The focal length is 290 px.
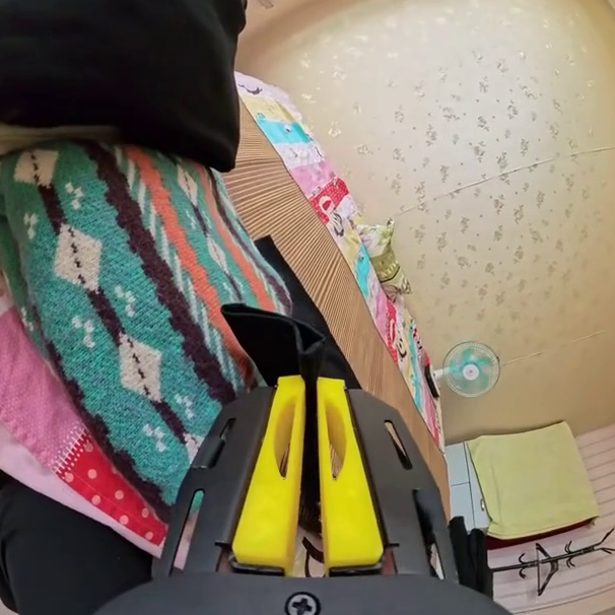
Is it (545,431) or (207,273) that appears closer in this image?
(207,273)

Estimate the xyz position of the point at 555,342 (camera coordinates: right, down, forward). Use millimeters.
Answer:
(1778, 130, 1597)

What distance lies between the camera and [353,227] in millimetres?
1368

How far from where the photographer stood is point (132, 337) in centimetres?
16.7

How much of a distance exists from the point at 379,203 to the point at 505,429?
219.4cm

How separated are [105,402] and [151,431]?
36mm

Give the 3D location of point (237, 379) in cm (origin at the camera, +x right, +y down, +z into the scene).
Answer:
(-6.0, 5.9, 23.6)

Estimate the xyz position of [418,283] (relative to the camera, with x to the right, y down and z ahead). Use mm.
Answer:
(674, -167, 1705)

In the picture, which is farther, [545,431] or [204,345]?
[545,431]

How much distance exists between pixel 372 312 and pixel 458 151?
3.355ft

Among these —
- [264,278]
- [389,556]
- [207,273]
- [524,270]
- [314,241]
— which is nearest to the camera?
[389,556]

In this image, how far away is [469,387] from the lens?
155.6 cm

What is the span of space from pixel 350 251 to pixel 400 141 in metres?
0.764

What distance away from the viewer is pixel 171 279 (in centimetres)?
20.8

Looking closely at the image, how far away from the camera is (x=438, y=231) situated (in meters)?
1.539

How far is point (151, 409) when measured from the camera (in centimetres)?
16.4

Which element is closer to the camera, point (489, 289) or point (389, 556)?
point (389, 556)

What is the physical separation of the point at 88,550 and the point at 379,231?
151.5 centimetres

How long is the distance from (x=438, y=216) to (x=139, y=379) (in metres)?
1.674

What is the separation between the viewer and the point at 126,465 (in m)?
0.143

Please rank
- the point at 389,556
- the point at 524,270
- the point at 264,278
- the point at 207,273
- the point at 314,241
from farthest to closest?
the point at 524,270 > the point at 314,241 > the point at 264,278 > the point at 207,273 > the point at 389,556

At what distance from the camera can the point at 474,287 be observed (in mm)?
1621

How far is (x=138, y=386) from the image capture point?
0.161 metres
